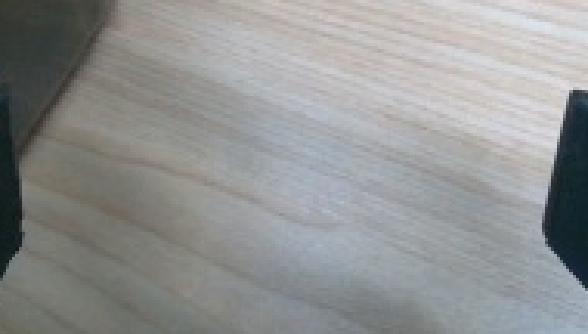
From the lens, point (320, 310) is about 5.2 in away.
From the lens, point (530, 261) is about 5.4 in away.
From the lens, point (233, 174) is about 5.8 in away.
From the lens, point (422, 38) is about 6.4 in away.
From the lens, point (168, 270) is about 5.4 in away.
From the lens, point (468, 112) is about 6.0 in away.
